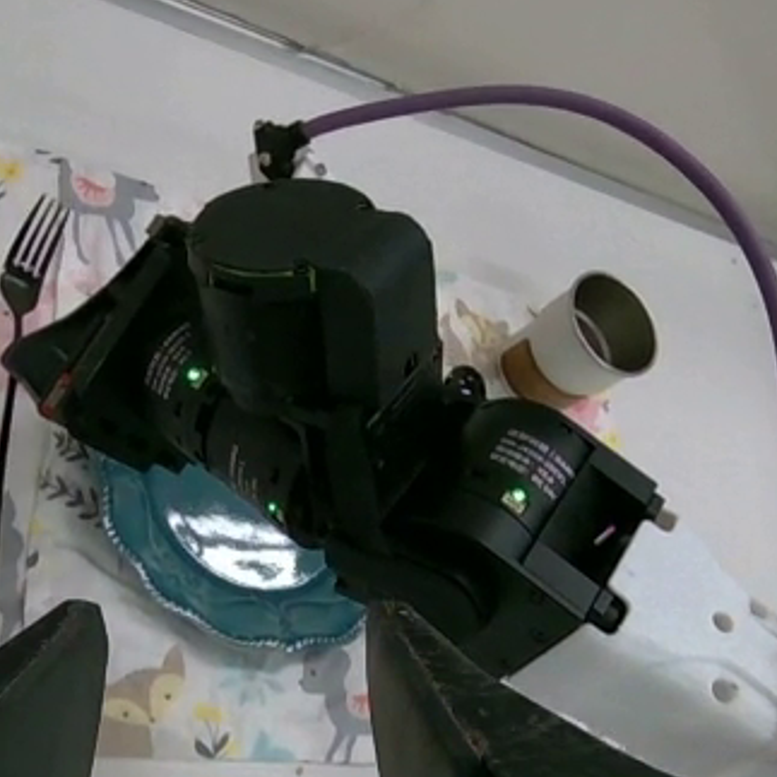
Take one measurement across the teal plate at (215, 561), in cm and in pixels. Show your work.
Actual size: about 15.9 cm
Edges: (98, 478), (335, 643)
Size in pixels = sqrt((335 - 98)^2 + (643 - 478)^2) = 289 px
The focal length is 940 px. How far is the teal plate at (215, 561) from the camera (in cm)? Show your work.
Distance from the camera = focal length * actual size / size in pixels = 940 * 15.9 / 289 = 51.7 cm
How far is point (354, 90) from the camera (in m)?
0.700
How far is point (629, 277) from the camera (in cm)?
77.5
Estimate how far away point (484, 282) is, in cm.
69.6
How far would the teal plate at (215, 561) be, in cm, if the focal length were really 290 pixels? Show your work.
Distance from the camera = focal length * actual size / size in pixels = 290 * 15.9 / 289 = 16.0 cm
